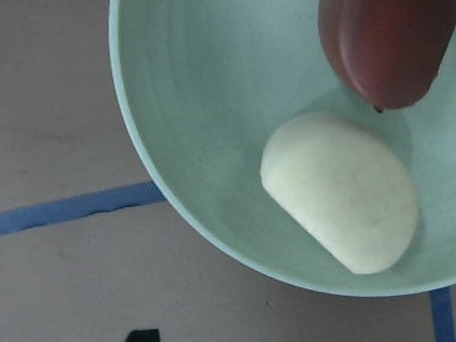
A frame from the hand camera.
range to the dark reddish-brown bun at (x=391, y=11) (centimetres): 18
max dimension of the cream-white bun at (x=342, y=190) (centimetres): 6
depth to the pale green plate (centimetres): 21
the dark reddish-brown bun at (x=391, y=11) to the pale green plate at (x=212, y=20) straight line (centimetres): 7
